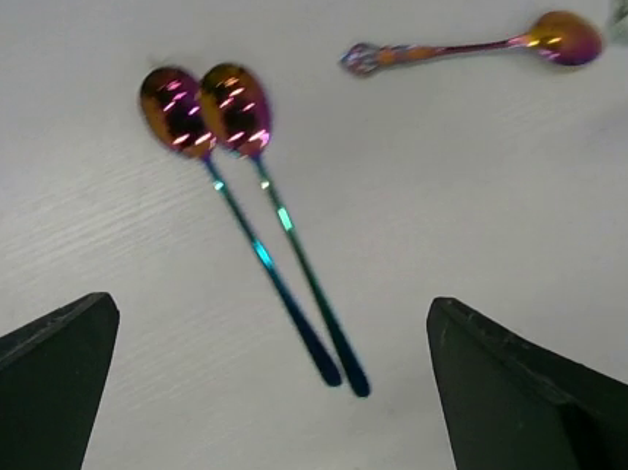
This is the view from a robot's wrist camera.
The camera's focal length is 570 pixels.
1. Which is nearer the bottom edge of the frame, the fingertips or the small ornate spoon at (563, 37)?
The fingertips are nearer the bottom of the frame than the small ornate spoon at (563, 37).
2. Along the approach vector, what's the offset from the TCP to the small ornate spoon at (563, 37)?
The fingertips would come level with the small ornate spoon at (563, 37) after a forward move of 22.8cm.
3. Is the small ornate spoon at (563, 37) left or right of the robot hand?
To bring the tool in line with the small ornate spoon at (563, 37), nudge it right.
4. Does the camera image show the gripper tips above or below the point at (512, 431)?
The gripper tips appear above the point at (512, 431) in the camera image.
